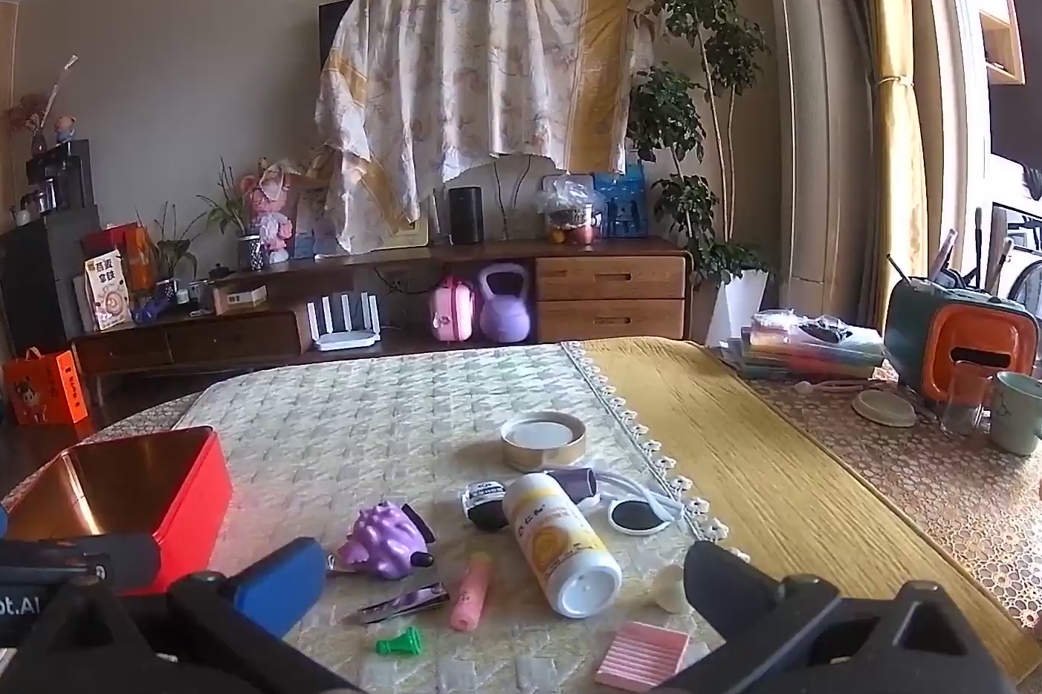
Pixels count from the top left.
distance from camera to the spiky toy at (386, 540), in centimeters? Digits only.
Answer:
33
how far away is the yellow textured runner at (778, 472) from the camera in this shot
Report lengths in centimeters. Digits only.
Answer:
44
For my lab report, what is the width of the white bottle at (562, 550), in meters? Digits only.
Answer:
0.04
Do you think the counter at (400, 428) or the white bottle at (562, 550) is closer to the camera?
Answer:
white bottle
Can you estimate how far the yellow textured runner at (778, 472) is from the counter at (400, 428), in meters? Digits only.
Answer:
0.37
